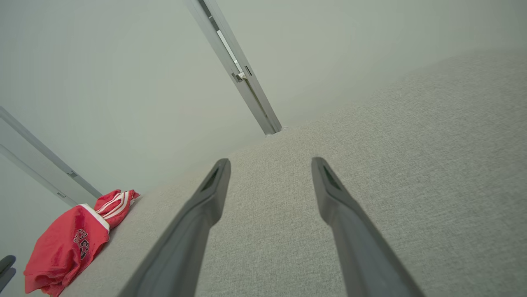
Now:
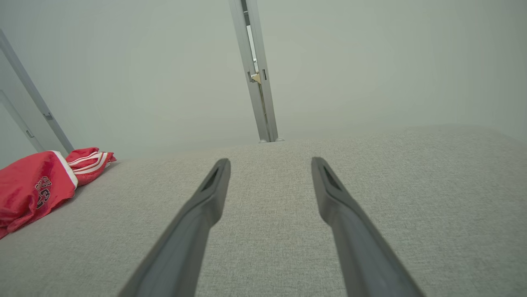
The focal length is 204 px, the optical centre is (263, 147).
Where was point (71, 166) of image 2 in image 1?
[100, 213]
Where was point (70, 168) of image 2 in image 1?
[99, 216]
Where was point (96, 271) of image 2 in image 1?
out of view
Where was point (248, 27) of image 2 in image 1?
[219, 32]
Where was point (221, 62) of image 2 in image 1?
[204, 73]
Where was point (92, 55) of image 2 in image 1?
[90, 107]
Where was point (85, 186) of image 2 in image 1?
[116, 227]
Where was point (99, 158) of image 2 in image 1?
[122, 198]
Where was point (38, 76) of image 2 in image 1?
[51, 141]
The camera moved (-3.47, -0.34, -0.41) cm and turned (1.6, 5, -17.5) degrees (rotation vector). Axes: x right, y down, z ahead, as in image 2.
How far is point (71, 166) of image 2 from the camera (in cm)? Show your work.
In image 1: (100, 213)
Lens distortion: too large to triangulate
Depth by eye ~ 46.8 cm
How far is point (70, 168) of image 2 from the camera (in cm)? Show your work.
In image 1: (99, 216)
Lens distortion: too large to triangulate
Depth by eye ~ 44.9 cm
